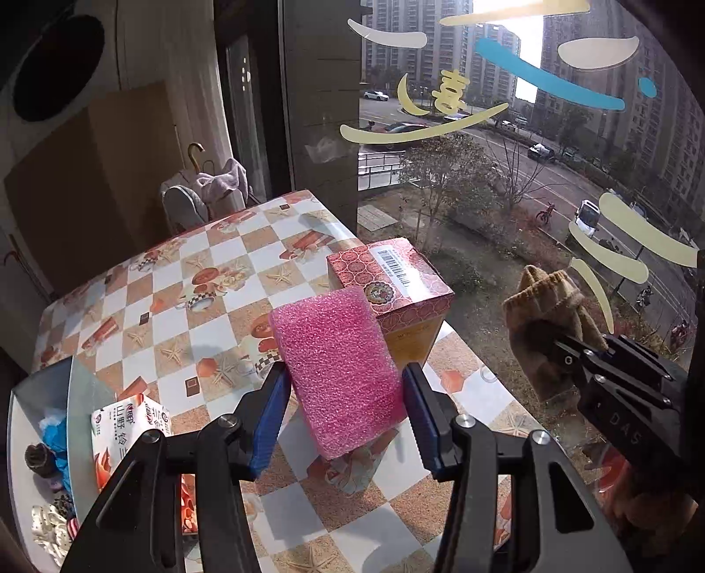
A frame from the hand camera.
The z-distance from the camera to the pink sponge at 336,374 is 11.0cm.
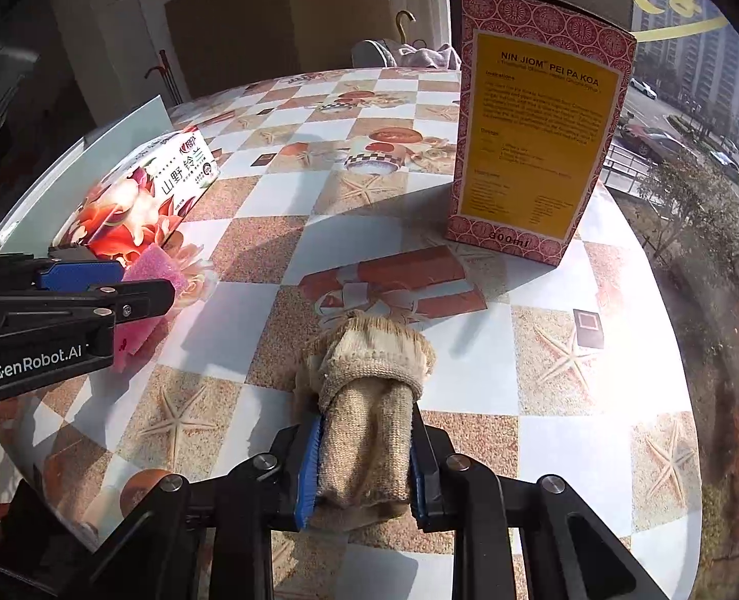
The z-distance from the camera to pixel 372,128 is 30.3cm.
